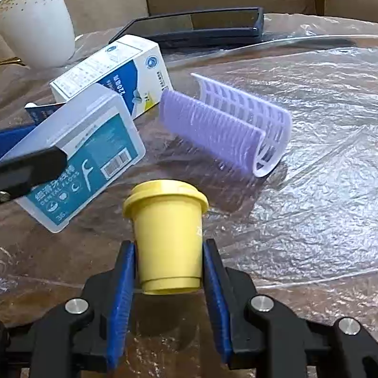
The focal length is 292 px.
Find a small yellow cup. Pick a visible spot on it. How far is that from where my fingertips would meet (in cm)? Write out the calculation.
Where the fingertips would meet: at (169, 260), depth ≈ 12.9 cm
Small yellow cup: at (167, 237), depth ≈ 10.4 cm
Ahead = object depth - fingertip depth = 10.4 - 12.9 = -2.5 cm
Right of the fingertips ≈ -0.1 cm
Down from the fingertips ≈ -1.6 cm
Distance = sqrt(ahead^2 + right^2 + down^2) = sqrt((-2.5)^2 + (-0.1)^2 + (-1.6)^2) = 3.0 cm
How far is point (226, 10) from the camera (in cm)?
26.0
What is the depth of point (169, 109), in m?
0.162
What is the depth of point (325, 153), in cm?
14.8
